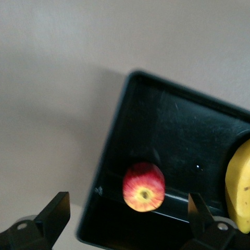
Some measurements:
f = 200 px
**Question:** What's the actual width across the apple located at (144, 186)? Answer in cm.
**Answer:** That'd be about 6.2 centimetres.

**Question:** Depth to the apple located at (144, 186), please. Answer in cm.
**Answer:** Estimated at 28.8 centimetres.

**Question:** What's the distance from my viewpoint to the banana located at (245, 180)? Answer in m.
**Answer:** Roughly 0.314 metres from the viewpoint.

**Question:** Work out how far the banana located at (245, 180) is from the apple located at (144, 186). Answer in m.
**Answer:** Around 0.161 metres.

